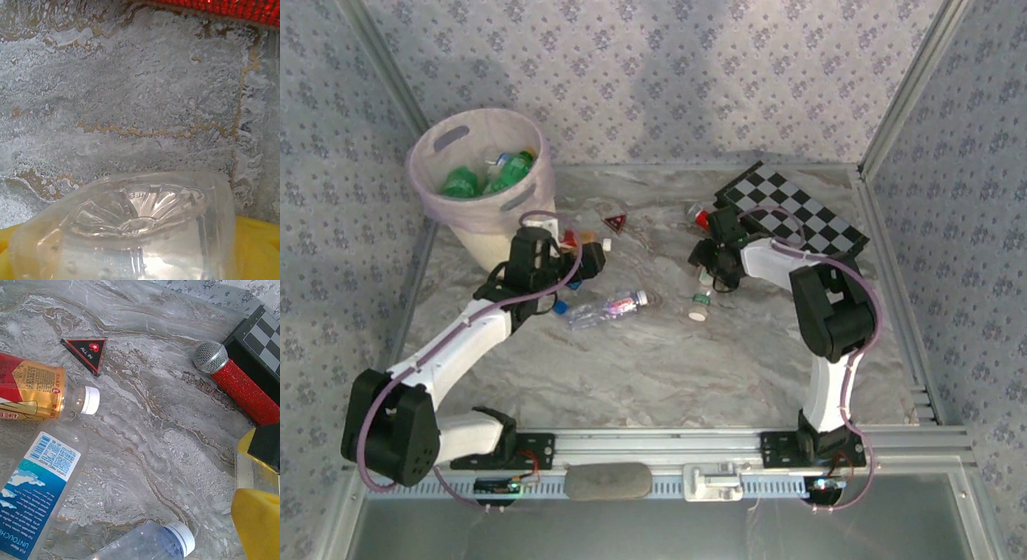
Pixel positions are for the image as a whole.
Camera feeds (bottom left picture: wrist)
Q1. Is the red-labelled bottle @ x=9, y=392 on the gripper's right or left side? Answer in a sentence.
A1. The lateral correction needed for the red-labelled bottle @ x=9, y=392 is to the left.

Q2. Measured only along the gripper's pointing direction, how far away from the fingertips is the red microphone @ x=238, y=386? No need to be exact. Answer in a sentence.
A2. Ignoring sideways offset, the red microphone @ x=238, y=386 is ahead of the fingertips along the tool axis by 0.29 m.

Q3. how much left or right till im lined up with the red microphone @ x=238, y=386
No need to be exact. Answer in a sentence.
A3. Laterally, the red microphone @ x=238, y=386 lies away from the gripper tips by 0.20 m to the right.

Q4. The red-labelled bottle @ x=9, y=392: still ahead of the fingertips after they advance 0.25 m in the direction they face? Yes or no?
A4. No

